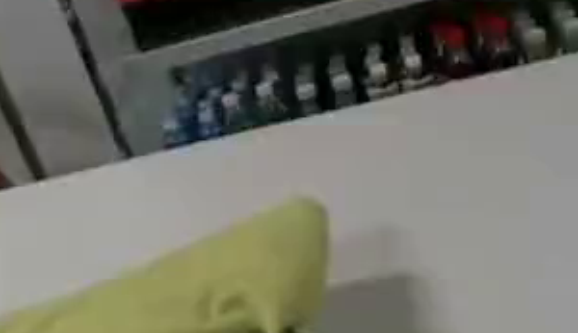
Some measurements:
The actual distance between the surface at (72, 297) and the surface at (526, 283) is close to 0.24 m.
The z-distance from the camera to the surface at (187, 97) is 1.47 m.
Of the pair the surface at (526, 283) and the surface at (116, 131), the one farther out is the surface at (116, 131).
The distance separating the surface at (247, 206) and the surface at (187, 97) is roughly 1.09 m.
The surface at (22, 54) lies at roughly 1.92 m from the camera.
The surface at (72, 297) lies at roughly 0.35 m from the camera.
